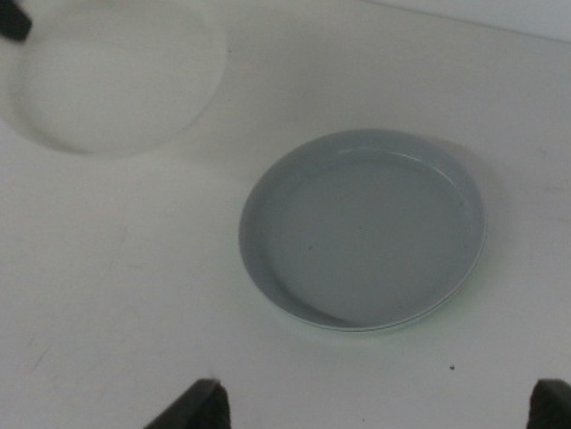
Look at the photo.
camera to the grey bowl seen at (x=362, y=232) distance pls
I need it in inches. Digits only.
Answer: 19
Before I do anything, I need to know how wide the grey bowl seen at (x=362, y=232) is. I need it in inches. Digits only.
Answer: 7
